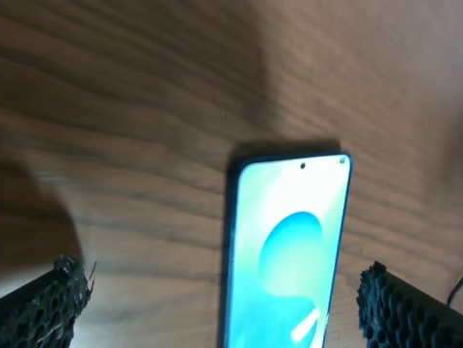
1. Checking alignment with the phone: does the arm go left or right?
Right, I think.
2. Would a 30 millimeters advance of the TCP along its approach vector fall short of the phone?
yes
